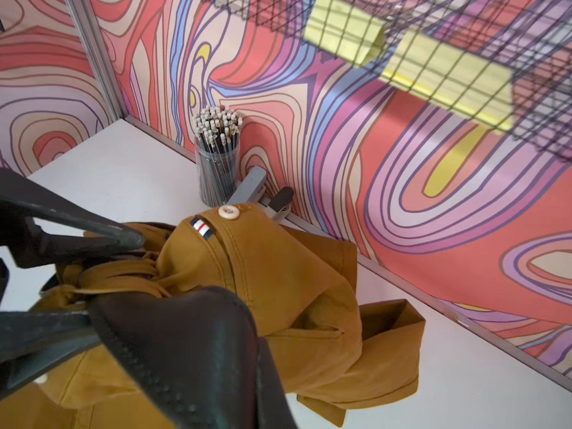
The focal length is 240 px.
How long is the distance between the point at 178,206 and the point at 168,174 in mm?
90

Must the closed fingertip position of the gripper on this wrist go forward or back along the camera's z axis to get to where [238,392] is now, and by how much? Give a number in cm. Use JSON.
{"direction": "back", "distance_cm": 3.7}

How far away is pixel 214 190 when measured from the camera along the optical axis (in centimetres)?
48.3

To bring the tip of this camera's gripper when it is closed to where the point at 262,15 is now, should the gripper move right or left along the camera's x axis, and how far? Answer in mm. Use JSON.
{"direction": "left", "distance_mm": 24}

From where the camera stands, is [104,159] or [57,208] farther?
[104,159]

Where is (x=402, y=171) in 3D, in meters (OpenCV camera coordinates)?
(0.187, -0.067, 0.426)

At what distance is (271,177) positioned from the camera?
564 millimetres

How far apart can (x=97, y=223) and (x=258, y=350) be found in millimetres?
107

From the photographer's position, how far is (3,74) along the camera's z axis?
387 millimetres

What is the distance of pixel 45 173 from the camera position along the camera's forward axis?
0.466 metres

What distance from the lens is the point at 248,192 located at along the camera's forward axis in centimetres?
48.4

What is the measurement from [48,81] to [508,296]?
97.6 cm

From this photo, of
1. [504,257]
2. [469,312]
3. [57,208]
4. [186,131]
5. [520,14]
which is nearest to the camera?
[57,208]

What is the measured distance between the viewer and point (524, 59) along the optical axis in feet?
0.936

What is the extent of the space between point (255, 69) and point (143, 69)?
322 millimetres

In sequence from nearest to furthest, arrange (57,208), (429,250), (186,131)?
(57,208)
(429,250)
(186,131)

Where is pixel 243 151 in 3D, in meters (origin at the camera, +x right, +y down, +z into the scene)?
(-0.103, -0.140, 0.558)

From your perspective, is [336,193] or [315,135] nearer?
[315,135]

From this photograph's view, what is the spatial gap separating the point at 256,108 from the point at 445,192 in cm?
35.5

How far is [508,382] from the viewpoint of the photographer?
473mm

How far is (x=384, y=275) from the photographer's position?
53.0 centimetres

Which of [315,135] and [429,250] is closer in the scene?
[315,135]

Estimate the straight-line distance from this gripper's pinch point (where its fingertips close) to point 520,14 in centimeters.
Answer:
37.3

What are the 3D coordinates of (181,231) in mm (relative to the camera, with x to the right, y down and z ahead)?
(-69, 11, 150)

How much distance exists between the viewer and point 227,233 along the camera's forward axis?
0.154 metres

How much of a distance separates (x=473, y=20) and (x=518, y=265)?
347mm

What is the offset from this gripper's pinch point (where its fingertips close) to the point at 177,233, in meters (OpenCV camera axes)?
(-0.059, -0.039, 0.055)
